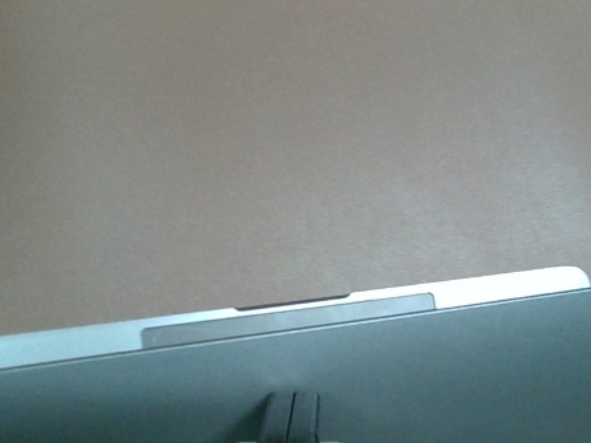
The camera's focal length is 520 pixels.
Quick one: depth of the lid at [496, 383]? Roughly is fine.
Estimated at 162 millimetres.
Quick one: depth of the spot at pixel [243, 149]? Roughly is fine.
Estimated at 258 millimetres.
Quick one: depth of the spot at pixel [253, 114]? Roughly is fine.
Estimated at 264 millimetres.
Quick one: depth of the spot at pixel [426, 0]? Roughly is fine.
Estimated at 293 millimetres.
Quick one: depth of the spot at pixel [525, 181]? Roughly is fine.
Estimated at 271 millimetres.
